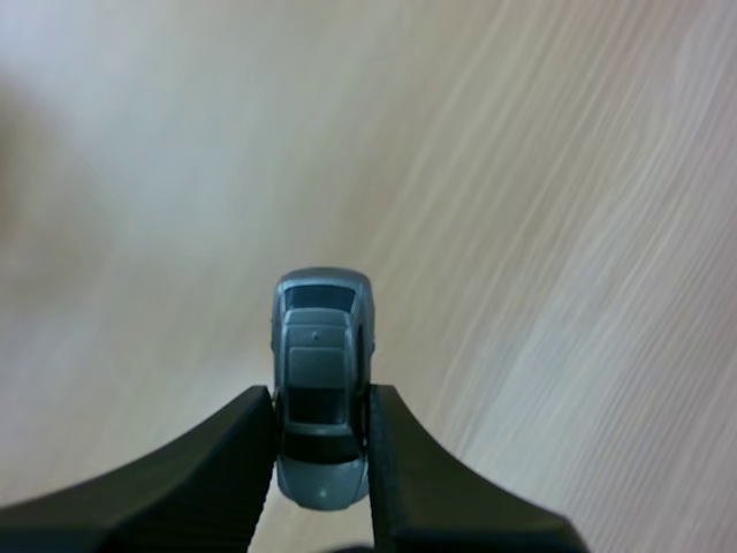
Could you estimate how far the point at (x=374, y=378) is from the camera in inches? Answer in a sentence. It's about 7.5 inches away.
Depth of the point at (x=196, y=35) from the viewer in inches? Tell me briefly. 7.6 inches or so.
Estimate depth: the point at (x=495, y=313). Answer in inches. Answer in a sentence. I'd estimate 7.6 inches.
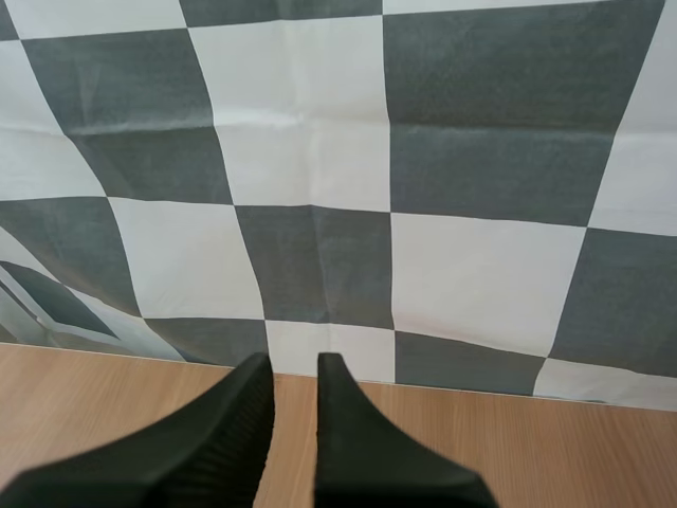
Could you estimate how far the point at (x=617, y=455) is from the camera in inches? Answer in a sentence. It's about 16.2 inches away.
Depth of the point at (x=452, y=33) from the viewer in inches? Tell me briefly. 10.4 inches or so.
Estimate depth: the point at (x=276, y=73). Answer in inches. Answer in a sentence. I'd estimate 12.7 inches.
